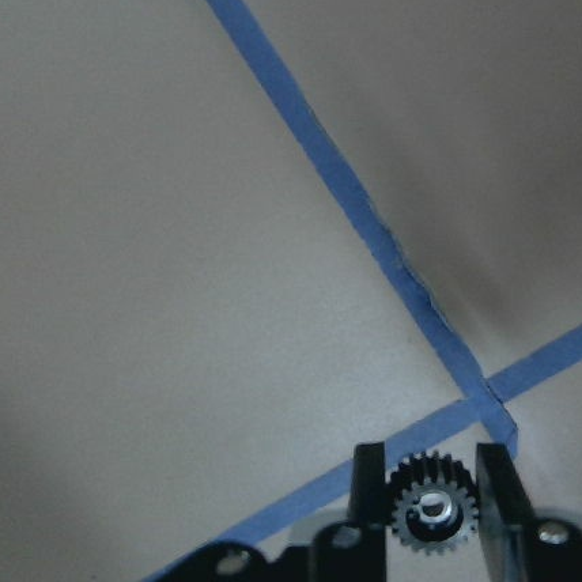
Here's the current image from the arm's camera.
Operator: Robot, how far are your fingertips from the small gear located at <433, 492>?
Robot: 10 mm
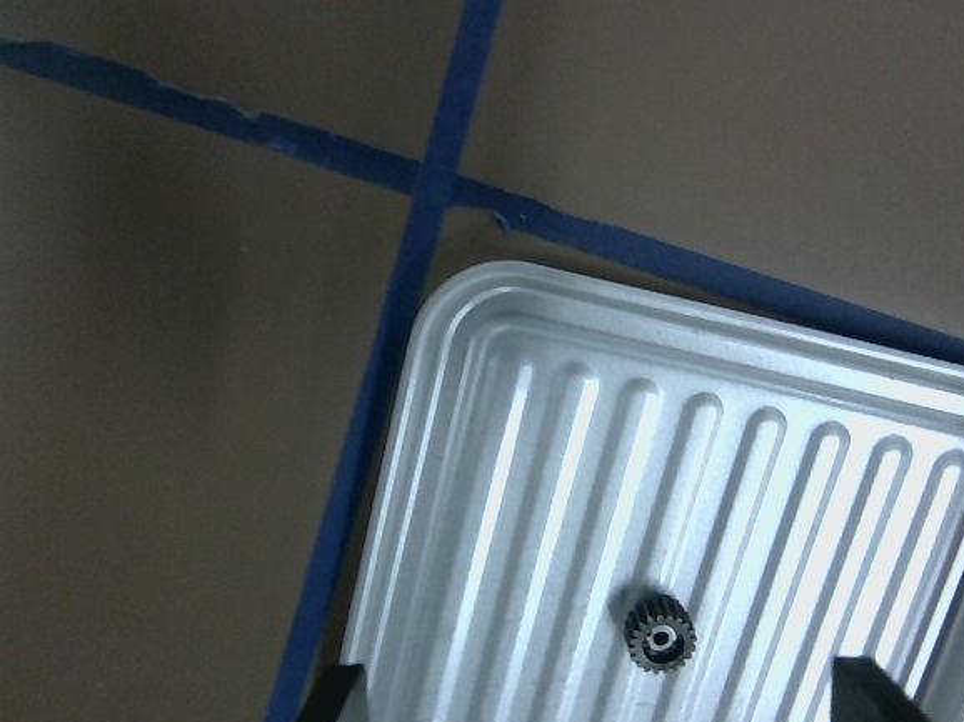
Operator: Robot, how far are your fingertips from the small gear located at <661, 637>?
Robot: 90 mm
